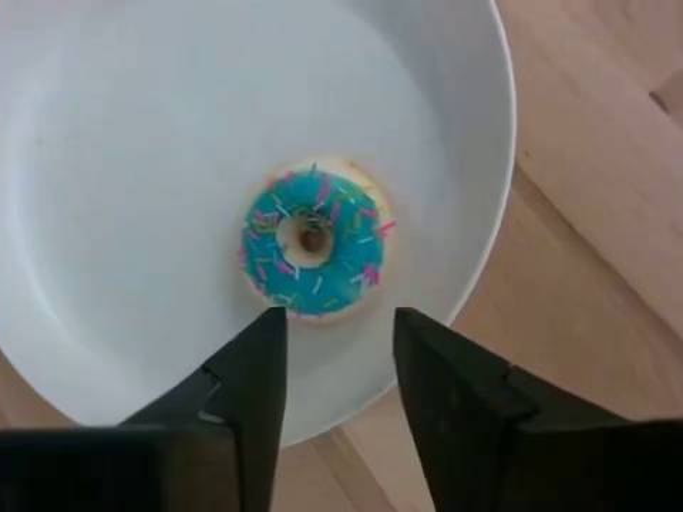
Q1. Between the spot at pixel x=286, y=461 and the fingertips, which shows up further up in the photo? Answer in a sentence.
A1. In the photo, the fingertips appear further up.

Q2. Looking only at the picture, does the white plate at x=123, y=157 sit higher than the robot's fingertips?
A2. Yes.

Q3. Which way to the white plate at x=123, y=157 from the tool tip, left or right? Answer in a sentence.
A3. In the photo, the white plate at x=123, y=157 is found to the left of the gripper.

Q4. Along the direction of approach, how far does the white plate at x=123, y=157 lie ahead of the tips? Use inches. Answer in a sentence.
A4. Looking down the gripper's axis, the fingertips are behind the white plate at x=123, y=157 by 3.3 inches.

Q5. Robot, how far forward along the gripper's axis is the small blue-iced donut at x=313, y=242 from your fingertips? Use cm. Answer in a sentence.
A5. Depth-wise, along the approach, the small blue-iced donut at x=313, y=242 lies in front of the fingers by 3.4 centimetres.

